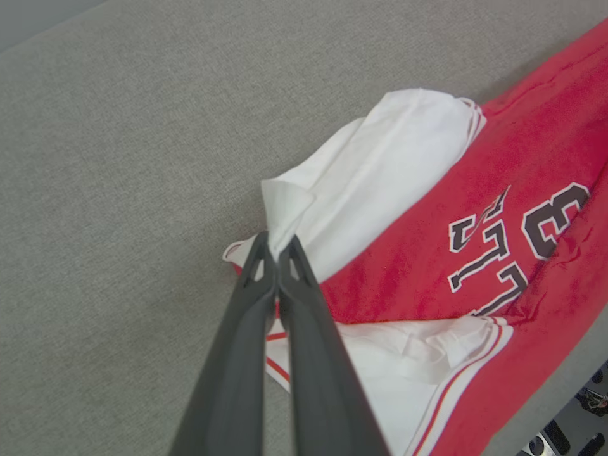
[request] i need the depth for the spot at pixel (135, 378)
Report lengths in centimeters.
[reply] 19.2 cm
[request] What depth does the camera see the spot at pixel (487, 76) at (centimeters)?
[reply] 26.9 cm
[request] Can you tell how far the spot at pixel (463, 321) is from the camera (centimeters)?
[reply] 22.4 cm
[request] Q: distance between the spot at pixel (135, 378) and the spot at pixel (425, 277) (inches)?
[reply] 8.1 in
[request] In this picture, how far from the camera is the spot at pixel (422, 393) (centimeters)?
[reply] 21.3 cm
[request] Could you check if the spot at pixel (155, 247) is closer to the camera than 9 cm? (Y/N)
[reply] N
